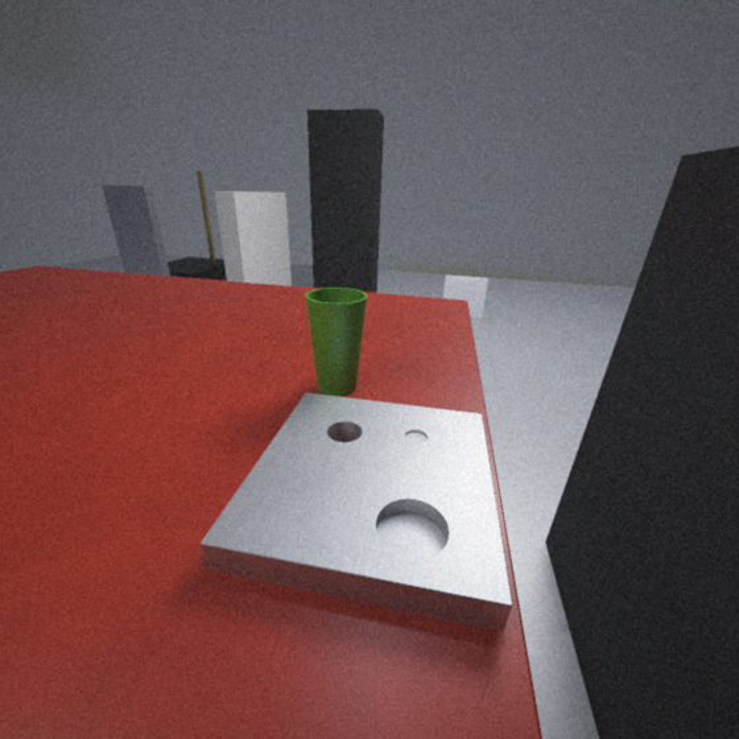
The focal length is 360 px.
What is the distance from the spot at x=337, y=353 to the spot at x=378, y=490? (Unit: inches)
6.8 inches
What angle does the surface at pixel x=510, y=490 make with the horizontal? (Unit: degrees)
0 deg
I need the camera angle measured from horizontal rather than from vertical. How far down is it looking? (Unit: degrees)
26 deg
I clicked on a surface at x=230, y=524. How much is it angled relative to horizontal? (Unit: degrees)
0 deg
